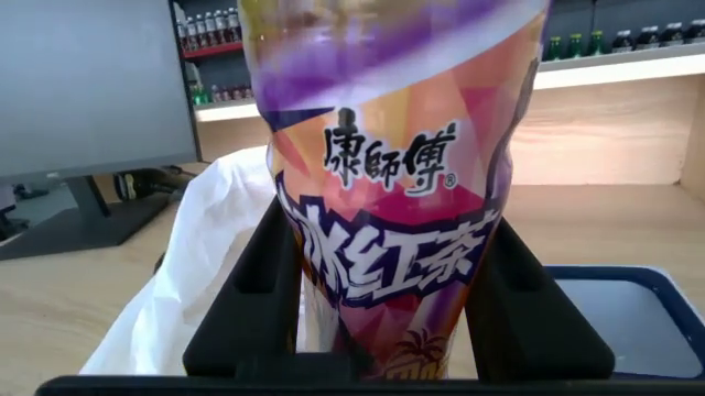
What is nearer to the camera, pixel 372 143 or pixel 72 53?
pixel 372 143

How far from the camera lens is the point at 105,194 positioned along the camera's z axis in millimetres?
752

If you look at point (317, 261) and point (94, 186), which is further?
point (94, 186)

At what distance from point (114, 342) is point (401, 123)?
312 mm

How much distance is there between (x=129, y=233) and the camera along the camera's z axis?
22.67 inches

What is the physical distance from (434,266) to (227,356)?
4.4 cm

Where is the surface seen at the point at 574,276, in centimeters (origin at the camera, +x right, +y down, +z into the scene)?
(14.9, 5.2, 23.9)

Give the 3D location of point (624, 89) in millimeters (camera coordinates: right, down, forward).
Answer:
(339, -136, 444)

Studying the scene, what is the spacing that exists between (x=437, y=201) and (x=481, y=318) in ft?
0.124

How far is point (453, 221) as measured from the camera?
0.071 metres

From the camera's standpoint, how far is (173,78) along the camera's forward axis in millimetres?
547

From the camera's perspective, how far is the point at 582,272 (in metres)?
0.241

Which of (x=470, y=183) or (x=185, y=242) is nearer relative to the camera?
(x=470, y=183)

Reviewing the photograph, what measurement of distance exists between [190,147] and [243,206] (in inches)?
7.60

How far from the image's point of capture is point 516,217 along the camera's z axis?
453 millimetres

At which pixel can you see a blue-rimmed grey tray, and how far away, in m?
(628, 314), 0.208 m

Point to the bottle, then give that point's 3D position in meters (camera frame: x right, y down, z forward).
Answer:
(386, 220), at (0.007, 0.004, 0.069)

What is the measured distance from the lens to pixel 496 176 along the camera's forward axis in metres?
0.071

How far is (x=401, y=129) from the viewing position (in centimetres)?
6.1
